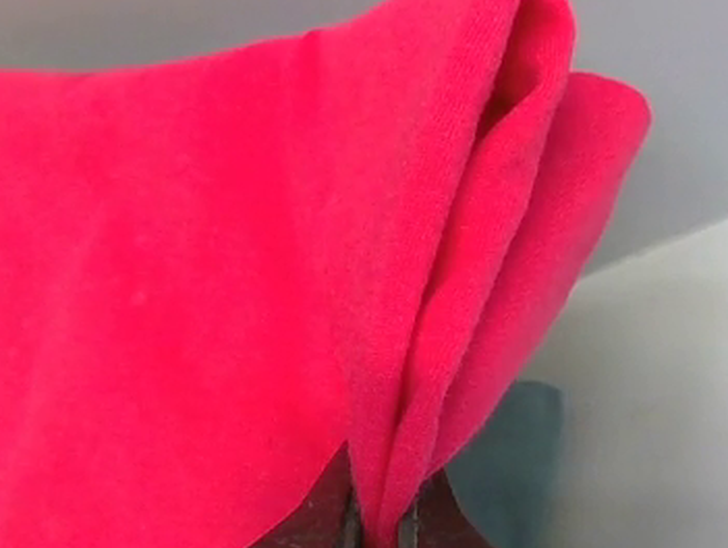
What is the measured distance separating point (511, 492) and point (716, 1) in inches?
7.45

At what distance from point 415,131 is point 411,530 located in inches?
2.31

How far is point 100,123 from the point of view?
19.1 centimetres

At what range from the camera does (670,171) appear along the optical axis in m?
0.25

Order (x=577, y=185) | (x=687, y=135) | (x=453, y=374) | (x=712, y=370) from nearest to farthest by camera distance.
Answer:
(x=453, y=374) → (x=577, y=185) → (x=687, y=135) → (x=712, y=370)

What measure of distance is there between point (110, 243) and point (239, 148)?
3.7 centimetres

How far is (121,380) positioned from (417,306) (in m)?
0.09

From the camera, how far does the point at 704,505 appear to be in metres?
0.24

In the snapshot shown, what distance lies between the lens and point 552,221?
133 millimetres

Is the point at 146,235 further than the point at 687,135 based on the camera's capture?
No

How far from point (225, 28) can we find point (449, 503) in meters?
0.15

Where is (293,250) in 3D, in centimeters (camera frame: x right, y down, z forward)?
(-1.5, -0.5, 17.5)

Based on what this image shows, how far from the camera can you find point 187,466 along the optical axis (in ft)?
0.57

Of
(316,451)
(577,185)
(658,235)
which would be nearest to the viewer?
(577,185)

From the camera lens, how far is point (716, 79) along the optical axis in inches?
7.94

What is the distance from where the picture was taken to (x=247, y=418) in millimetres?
174

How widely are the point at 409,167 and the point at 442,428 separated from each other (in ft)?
0.13

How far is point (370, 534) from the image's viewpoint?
97 millimetres

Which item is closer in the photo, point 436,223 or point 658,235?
point 436,223

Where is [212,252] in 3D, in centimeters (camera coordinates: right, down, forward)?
(-3.3, -0.4, 18.2)

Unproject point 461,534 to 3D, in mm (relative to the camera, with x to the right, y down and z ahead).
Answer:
(12, 31, 96)

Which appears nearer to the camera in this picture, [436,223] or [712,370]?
[436,223]

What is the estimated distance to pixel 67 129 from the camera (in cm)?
19.3
